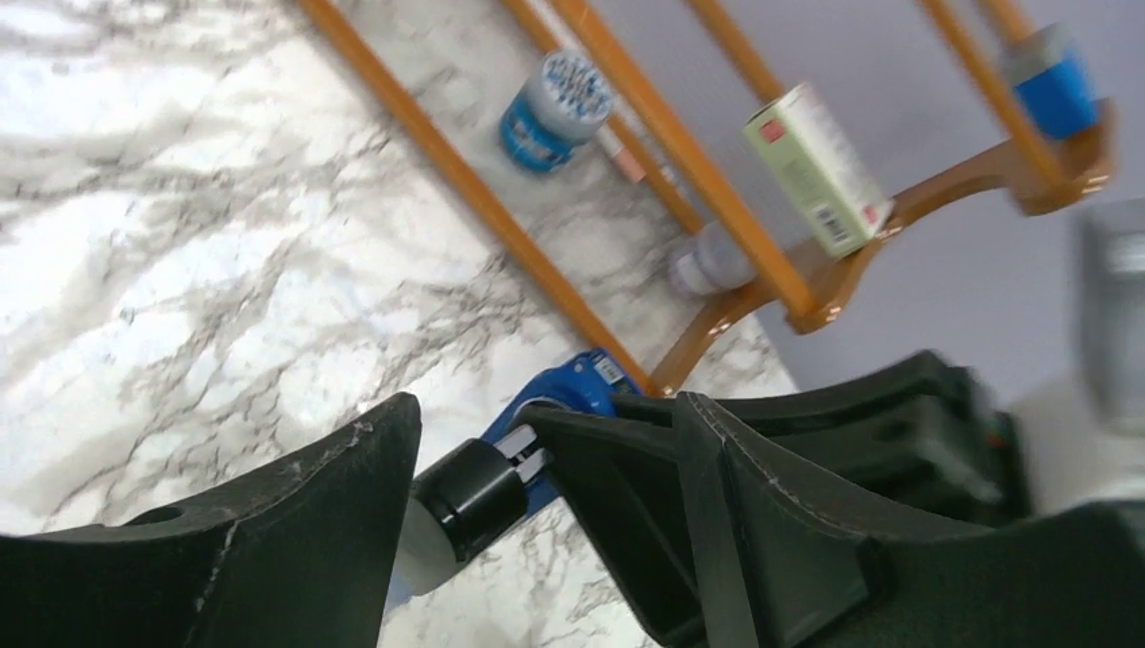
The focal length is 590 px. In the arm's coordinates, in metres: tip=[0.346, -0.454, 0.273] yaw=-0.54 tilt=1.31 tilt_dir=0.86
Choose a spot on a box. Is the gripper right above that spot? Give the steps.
Box: at (797, 138)
Going straight down, the gripper lands at: (339, 500)
Offset right in the picture ≈ 0.209 m
Offset up in the picture ≈ 0.216 m
Picture right, in the arm's axes = (cos(yaw), sin(yaw)) = (cos(-0.54), sin(-0.54)) = (0.858, -0.514)
Picture up, in the arm's axes = (-sin(yaw), cos(yaw)) = (0.514, 0.858)
Move = offset right × picture right + offset up × picture up = 0.209 × (0.858, -0.514) + 0.216 × (0.514, 0.858) = (0.290, 0.078) m
Target = tip + move = (0.346, -0.454) + (0.290, 0.078) = (0.636, -0.376) m
Length of the move = √(0.290² + 0.078²) = 0.300 m
Lined up (within 0.02 m)? 0.300 ≥ 0.02, so no
